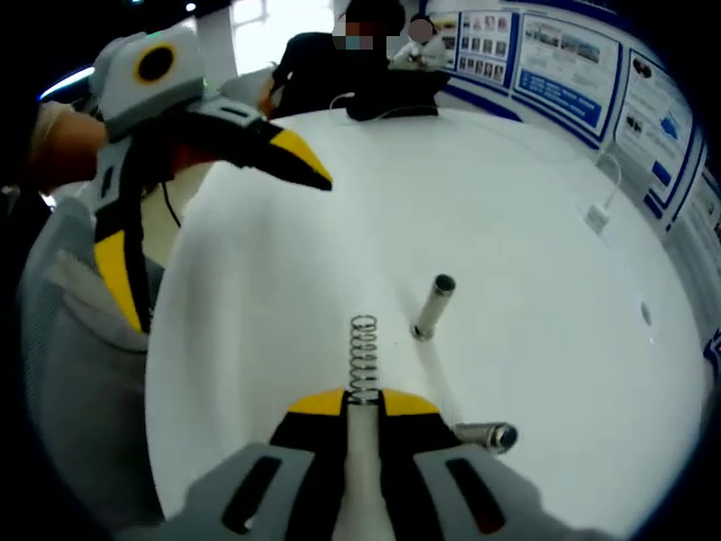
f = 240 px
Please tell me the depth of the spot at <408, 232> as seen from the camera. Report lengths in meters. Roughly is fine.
0.21 meters
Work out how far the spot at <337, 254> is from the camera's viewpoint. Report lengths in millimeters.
199 millimeters
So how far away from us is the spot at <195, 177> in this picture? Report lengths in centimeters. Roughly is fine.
185 centimeters
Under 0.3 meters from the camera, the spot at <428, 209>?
Yep
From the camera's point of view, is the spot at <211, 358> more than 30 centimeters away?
Nope
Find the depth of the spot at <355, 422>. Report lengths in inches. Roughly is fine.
5 inches
